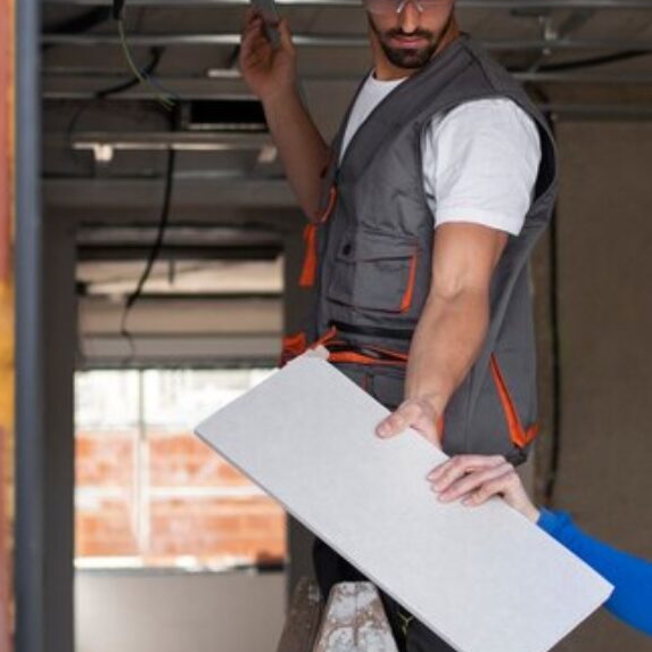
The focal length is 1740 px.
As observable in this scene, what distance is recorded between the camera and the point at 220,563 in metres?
14.8

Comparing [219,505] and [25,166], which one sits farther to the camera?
[219,505]

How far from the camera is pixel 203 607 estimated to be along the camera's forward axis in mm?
12633

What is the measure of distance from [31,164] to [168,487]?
51.7 ft

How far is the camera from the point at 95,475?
54.1 feet

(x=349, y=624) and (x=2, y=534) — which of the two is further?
(x=349, y=624)

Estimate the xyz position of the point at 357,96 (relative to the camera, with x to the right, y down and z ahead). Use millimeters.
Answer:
(50, -360, 2728)

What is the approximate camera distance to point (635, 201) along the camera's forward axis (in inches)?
217

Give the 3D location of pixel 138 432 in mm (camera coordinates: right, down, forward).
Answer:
(-1765, 1005, 16385)

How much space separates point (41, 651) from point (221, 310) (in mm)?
10499

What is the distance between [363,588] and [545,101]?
129 inches

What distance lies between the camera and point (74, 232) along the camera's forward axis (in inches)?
235

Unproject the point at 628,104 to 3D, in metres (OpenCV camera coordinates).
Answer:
(0.95, -0.70, 5.50)

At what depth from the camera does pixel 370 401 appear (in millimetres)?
2104

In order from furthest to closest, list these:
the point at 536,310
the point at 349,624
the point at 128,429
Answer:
the point at 128,429 > the point at 536,310 > the point at 349,624

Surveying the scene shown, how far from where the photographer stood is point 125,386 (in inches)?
632

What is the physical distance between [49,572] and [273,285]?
454cm

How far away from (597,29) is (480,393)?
2635 millimetres

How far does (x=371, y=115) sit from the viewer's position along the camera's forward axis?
8.53ft

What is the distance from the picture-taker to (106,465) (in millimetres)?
16496

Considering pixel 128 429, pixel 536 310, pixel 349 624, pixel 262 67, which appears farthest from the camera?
pixel 128 429

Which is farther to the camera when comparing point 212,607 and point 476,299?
point 212,607

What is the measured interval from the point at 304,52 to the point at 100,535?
1202 centimetres
